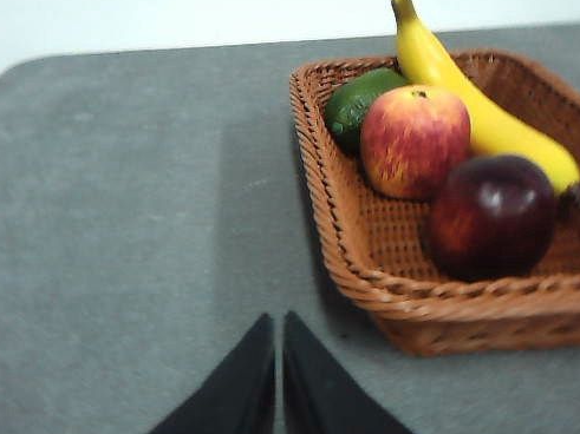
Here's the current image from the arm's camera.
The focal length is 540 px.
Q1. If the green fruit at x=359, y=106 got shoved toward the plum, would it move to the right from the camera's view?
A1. yes

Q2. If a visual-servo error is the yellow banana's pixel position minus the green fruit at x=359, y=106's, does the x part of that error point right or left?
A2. right

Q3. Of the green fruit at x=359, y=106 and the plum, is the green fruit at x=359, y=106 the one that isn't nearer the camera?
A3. yes

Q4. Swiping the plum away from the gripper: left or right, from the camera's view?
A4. right

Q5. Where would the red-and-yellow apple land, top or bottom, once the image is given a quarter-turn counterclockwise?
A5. top

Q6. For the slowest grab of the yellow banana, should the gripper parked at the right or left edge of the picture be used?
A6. left

